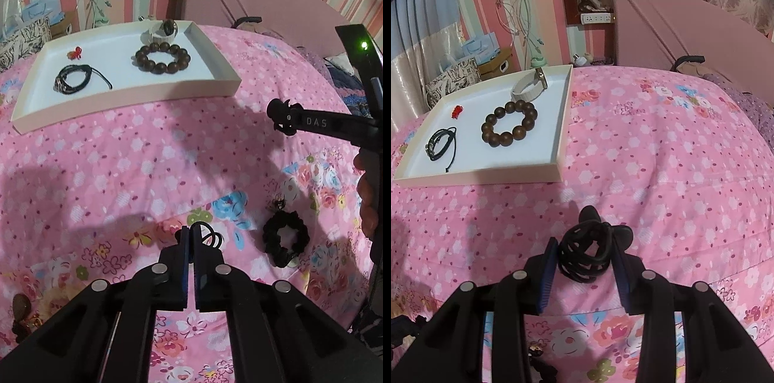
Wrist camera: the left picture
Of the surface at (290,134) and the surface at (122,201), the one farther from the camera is the surface at (290,134).
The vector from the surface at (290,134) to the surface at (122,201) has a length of 0.21 m.
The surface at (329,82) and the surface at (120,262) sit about 1.21 m from each other.
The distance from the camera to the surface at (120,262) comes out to 0.16 m.
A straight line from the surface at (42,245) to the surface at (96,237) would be 0.07 m long.
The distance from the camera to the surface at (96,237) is 0.17 m.
